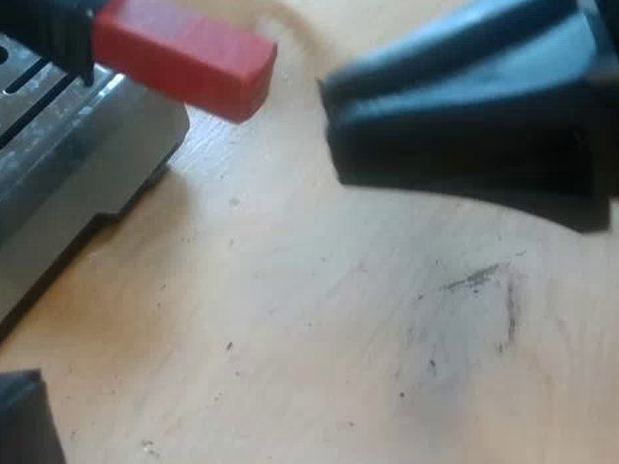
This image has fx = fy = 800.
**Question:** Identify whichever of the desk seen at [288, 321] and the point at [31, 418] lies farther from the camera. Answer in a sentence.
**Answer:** The desk seen at [288, 321] sits farther back.

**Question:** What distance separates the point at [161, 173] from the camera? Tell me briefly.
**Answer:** Somewhere near 397 mm.

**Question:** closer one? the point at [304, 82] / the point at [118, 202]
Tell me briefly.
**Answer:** the point at [118, 202]

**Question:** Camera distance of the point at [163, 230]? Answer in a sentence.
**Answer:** It's 371 mm away.

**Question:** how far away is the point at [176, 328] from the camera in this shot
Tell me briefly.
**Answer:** Roughly 334 mm.

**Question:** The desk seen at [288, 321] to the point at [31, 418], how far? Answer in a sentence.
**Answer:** It comes to 234 mm.

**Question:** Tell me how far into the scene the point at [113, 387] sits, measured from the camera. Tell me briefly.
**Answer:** Close to 311 mm.

